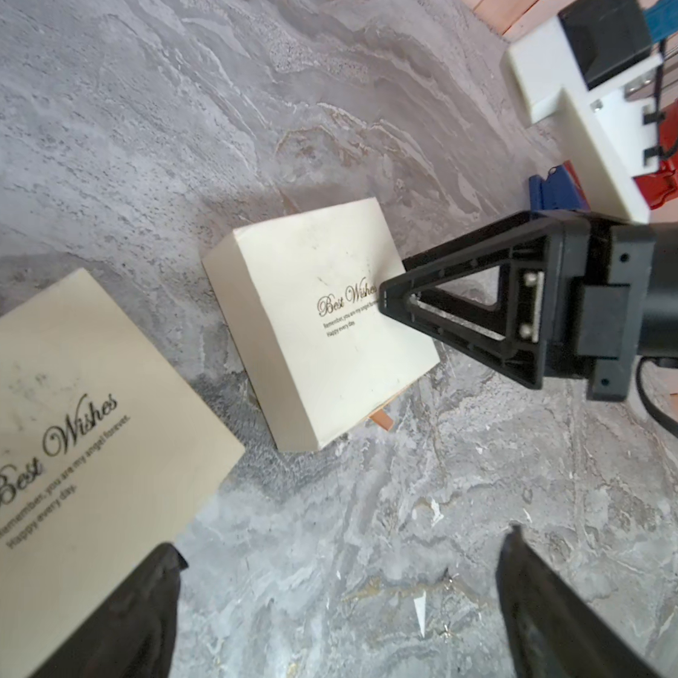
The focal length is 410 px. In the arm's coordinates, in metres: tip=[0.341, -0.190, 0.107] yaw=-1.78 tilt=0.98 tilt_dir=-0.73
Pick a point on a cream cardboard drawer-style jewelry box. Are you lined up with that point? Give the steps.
Cream cardboard drawer-style jewelry box: at (298, 271)
Spot straight below the gripper: (202, 521)
Offset right in the image ≈ 0.017 m
Offset up in the image ≈ 0.095 m
Image right, in the arm's axes = (cos(yaw), sin(yaw)) = (cos(-1.78), sin(-1.78)) = (-0.208, -0.978)
Image up, in the arm's axes = (-sin(yaw), cos(yaw)) = (0.978, -0.208)
Move = offset right · image right + offset up · image up = 0.017 · (-0.208, -0.978) + 0.095 · (0.978, -0.208) = (0.089, -0.036) m
Goal = tip + move = (0.341, -0.190) + (0.089, -0.036) = (0.430, -0.226) m
Distance to move = √(0.089² + (-0.036)²) = 0.096 m
Lined up (within 0.02 m)? 0.096 ≥ 0.02, so no
